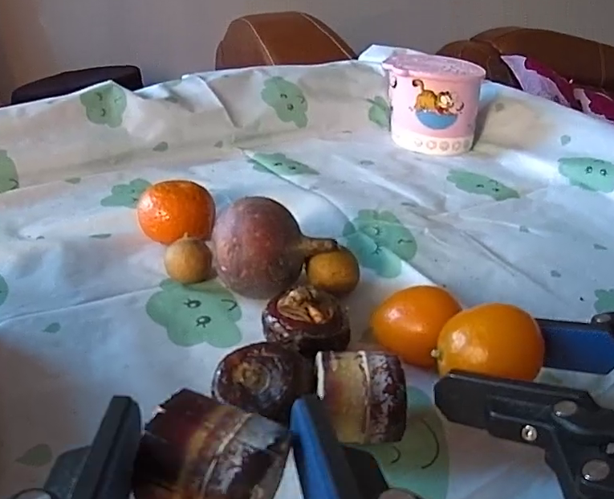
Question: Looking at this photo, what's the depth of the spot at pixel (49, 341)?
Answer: roughly 0.201 m

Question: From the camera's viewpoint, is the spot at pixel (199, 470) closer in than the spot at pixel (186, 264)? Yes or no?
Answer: yes

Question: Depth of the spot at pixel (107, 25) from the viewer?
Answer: roughly 2.149 m

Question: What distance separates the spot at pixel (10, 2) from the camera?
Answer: roughly 1.939 m

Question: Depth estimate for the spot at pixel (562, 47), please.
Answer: roughly 2.437 m

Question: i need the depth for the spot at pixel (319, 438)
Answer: roughly 0.097 m

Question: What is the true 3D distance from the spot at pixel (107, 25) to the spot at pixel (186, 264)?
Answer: roughly 2.407 m

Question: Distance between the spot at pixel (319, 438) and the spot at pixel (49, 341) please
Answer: roughly 0.160 m

